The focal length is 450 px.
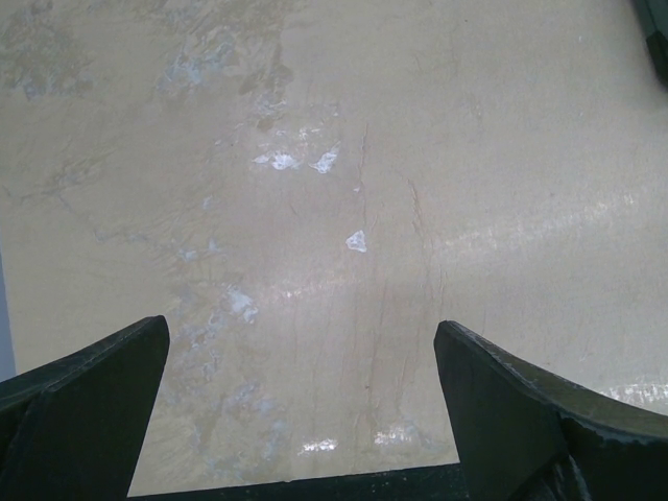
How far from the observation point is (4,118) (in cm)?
42.6

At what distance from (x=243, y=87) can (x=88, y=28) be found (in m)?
0.171

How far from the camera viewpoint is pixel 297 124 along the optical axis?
0.375 m

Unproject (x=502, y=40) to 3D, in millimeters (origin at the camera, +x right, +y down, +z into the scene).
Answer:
(130, -162, 350)

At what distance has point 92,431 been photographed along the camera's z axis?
0.098 metres

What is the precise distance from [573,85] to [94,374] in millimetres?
367

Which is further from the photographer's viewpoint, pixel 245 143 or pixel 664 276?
pixel 245 143

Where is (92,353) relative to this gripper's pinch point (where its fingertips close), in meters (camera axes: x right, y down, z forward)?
(-0.047, -0.001, -0.043)

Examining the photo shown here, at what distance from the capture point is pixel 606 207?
33.2 cm

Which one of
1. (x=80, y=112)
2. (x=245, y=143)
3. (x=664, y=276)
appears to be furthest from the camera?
(x=80, y=112)

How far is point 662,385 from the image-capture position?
1.050ft

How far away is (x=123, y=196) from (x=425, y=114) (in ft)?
0.890

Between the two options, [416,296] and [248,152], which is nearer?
[416,296]

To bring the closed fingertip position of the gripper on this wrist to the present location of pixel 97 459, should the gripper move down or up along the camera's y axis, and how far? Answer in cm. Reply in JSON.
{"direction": "down", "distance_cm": 2.3}

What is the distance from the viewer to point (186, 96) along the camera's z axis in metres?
0.394

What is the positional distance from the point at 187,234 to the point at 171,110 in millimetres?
112

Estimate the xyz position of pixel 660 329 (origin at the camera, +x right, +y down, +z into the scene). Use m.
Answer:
(0.231, 0.056, 0.322)

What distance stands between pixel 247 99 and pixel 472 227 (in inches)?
8.43

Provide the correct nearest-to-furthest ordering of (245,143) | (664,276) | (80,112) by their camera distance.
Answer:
1. (664,276)
2. (245,143)
3. (80,112)

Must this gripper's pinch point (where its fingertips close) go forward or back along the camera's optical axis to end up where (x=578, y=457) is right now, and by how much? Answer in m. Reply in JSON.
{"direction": "back", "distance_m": 0.081}

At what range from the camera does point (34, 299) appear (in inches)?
16.17

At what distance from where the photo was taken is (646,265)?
325 millimetres

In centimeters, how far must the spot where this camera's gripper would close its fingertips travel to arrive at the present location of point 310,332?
22.1

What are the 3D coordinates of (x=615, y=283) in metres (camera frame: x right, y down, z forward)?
(0.203, 0.024, 0.328)

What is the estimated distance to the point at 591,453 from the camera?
64 millimetres

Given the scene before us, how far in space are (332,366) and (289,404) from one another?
48 mm
